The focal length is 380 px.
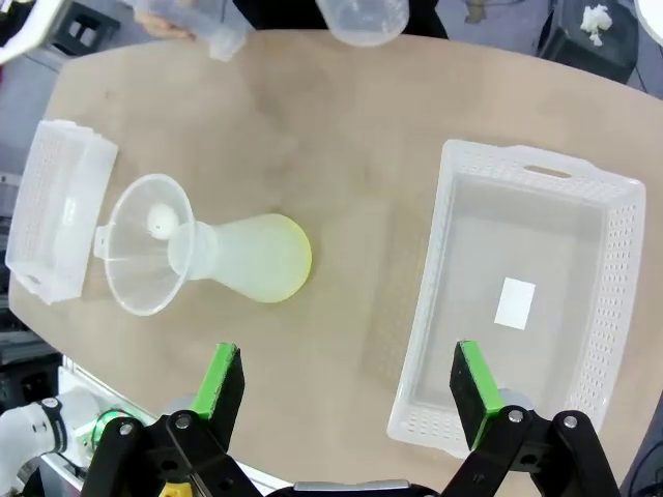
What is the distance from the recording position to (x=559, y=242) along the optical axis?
1.191 feet

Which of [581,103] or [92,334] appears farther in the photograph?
[92,334]

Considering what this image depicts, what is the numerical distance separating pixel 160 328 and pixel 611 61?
1182mm

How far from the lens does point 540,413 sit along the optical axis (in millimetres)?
357

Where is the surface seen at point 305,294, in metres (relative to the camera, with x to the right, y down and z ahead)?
(-0.033, 0.048, 0.437)

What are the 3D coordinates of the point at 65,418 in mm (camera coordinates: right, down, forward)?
(-568, 352, 599)

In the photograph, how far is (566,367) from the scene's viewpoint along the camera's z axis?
0.352 metres

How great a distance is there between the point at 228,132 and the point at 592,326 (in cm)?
51.5

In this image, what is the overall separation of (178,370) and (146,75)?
48.1 centimetres

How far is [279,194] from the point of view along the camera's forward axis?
453 mm

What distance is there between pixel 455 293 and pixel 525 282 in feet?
0.264

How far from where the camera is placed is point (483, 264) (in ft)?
1.266

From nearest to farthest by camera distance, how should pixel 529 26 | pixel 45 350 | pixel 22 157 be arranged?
1. pixel 529 26
2. pixel 45 350
3. pixel 22 157

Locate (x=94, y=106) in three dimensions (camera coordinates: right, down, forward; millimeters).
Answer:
(-448, -276, 569)

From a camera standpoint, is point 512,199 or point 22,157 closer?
point 512,199

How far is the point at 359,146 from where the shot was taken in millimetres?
429

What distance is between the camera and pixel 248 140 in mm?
469

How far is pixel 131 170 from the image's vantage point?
1.724 ft

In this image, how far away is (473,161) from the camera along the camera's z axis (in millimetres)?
340

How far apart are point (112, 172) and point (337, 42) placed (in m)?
0.409

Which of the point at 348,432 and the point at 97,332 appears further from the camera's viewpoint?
the point at 97,332

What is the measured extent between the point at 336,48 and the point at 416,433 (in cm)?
46.6

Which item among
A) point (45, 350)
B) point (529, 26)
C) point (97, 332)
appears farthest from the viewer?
point (45, 350)
